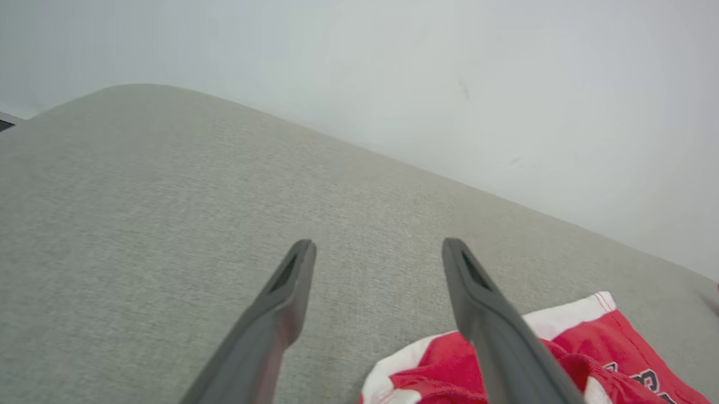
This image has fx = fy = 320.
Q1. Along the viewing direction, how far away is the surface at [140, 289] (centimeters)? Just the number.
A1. 17.9

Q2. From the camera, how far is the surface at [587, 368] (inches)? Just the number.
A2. 7.2

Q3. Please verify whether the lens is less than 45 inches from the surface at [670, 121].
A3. yes

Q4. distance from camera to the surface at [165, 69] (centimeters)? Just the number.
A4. 58.7

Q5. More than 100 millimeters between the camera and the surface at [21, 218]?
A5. yes

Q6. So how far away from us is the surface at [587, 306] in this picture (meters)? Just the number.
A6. 0.268

